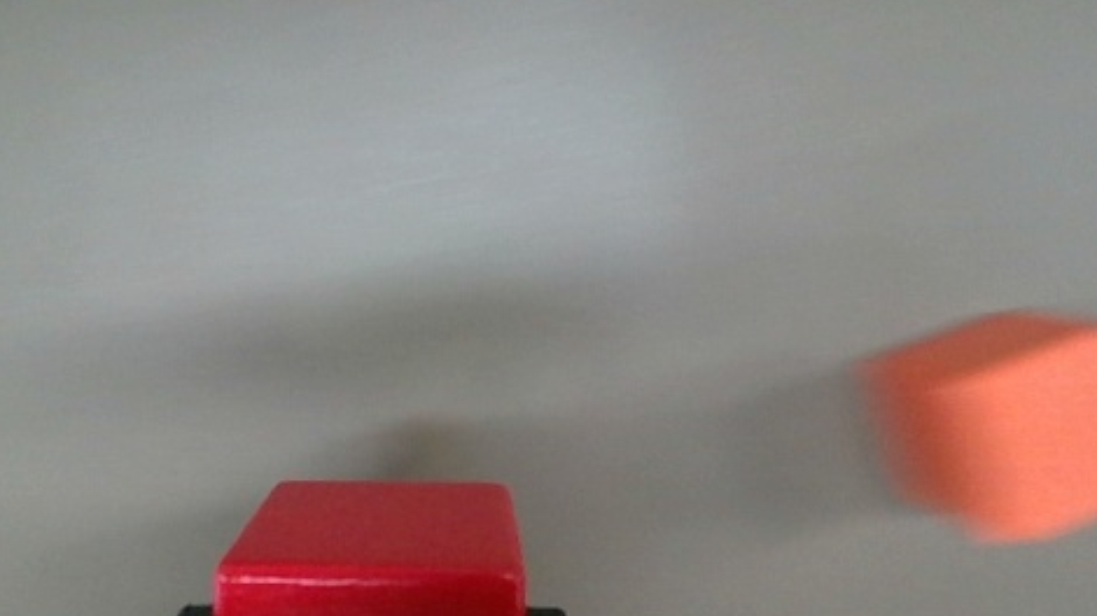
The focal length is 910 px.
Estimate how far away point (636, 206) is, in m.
0.282
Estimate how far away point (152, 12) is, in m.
0.273
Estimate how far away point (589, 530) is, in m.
0.291
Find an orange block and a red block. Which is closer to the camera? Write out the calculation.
Orange block: at (1018, 418), depth: about 24.3 cm
Red block: at (365, 596), depth: about 14.5 cm
Depths: 14.5 < 24.3
Closer to the camera: red block
